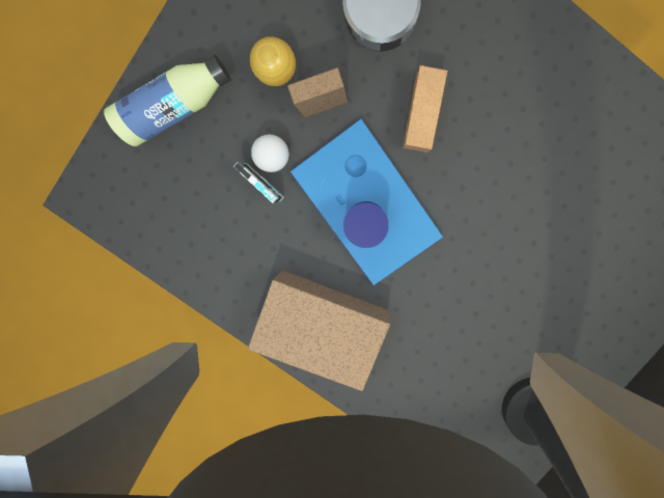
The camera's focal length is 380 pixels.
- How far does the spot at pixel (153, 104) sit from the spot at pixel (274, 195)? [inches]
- 6.3 inches
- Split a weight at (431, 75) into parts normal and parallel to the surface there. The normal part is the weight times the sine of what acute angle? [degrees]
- 90°
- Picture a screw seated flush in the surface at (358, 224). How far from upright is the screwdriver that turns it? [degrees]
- 0°
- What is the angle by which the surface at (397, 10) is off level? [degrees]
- 0°
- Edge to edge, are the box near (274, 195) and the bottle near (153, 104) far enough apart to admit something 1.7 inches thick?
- Yes
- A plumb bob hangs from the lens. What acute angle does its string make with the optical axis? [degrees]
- 10°
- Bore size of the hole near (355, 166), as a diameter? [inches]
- 1.0 inches
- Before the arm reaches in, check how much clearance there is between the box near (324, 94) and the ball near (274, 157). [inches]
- 1.5 inches
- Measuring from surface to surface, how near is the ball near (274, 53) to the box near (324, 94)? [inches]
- 0.8 inches
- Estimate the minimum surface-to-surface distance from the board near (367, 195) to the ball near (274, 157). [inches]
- 0.4 inches
